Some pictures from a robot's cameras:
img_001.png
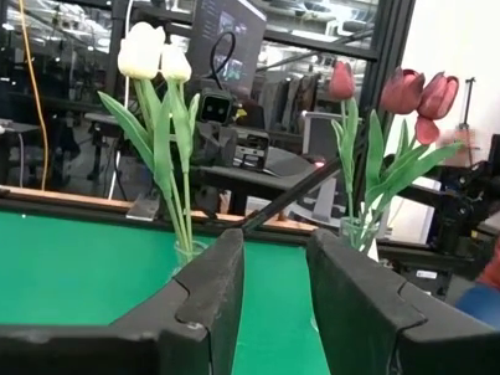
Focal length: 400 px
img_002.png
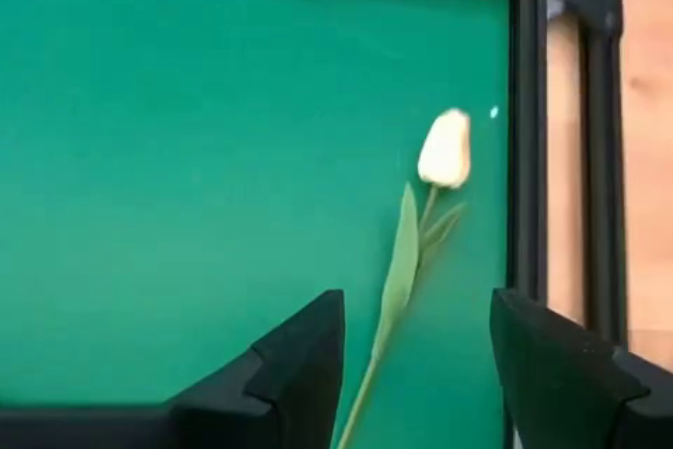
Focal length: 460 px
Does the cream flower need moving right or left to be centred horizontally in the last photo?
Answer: left
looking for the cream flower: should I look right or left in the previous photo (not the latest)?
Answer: left
